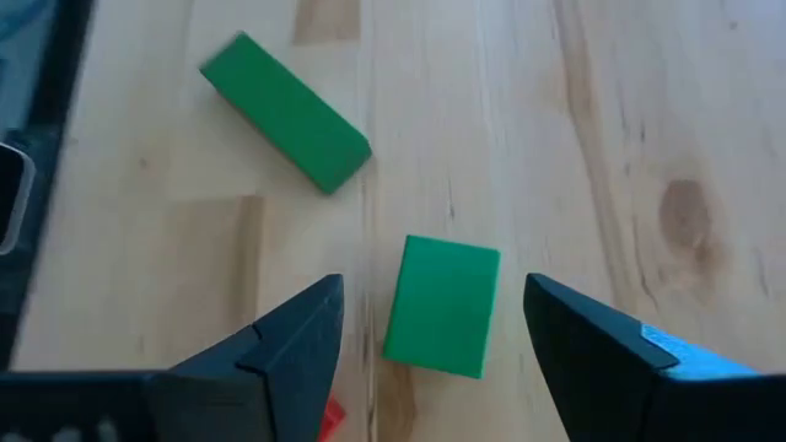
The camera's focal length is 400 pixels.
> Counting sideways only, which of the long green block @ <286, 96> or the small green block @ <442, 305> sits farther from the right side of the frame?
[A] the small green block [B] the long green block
B
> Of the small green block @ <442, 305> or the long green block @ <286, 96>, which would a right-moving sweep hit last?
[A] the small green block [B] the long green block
A
